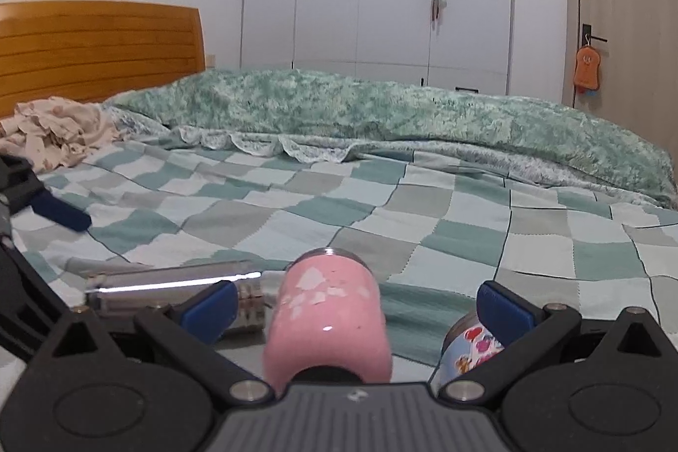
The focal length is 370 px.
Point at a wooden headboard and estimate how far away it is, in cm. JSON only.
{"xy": [81, 46], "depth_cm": 113.3}
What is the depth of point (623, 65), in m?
1.416
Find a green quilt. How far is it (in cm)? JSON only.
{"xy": [408, 115], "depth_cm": 81.2}
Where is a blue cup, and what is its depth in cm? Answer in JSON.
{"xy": [471, 347], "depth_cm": 19.0}
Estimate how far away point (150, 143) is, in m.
0.827
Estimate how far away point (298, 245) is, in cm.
42.6
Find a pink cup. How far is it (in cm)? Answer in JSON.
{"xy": [328, 323], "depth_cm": 19.8}
